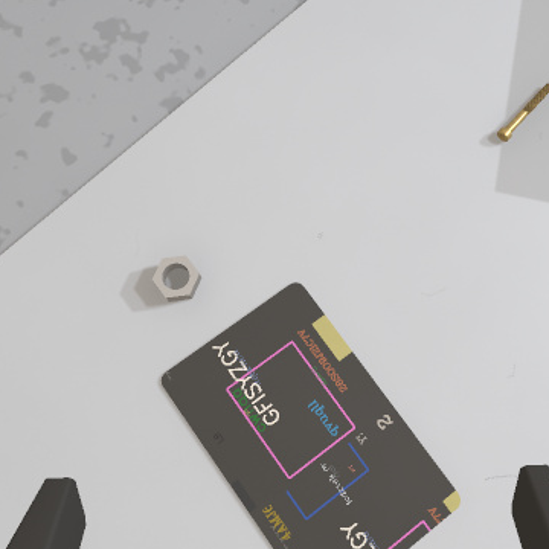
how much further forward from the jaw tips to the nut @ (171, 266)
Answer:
Looks like 92 millimeters.
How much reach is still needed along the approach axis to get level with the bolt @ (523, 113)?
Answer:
135 millimeters forward.
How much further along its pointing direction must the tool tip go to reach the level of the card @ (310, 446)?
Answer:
Looks like 53 millimeters.
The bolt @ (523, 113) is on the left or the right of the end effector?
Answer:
Right, judging by the image.
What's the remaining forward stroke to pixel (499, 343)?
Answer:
78 millimeters more.
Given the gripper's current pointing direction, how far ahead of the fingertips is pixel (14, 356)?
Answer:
Approximately 74 millimeters.
